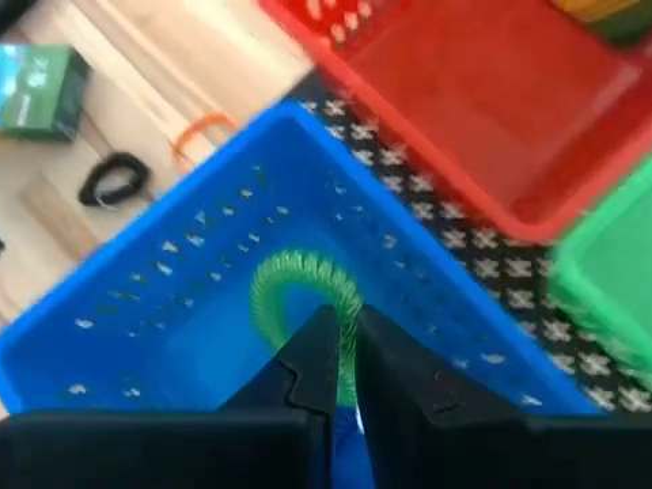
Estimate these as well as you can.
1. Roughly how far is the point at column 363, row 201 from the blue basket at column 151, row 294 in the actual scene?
77 millimeters
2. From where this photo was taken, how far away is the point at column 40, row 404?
115 millimeters
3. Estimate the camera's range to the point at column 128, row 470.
34 millimeters
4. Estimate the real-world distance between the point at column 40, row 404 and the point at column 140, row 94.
299 millimeters
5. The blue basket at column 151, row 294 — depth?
143 millimeters
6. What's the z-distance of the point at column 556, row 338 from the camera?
155 millimeters
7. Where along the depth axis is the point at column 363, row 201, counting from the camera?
122 millimeters
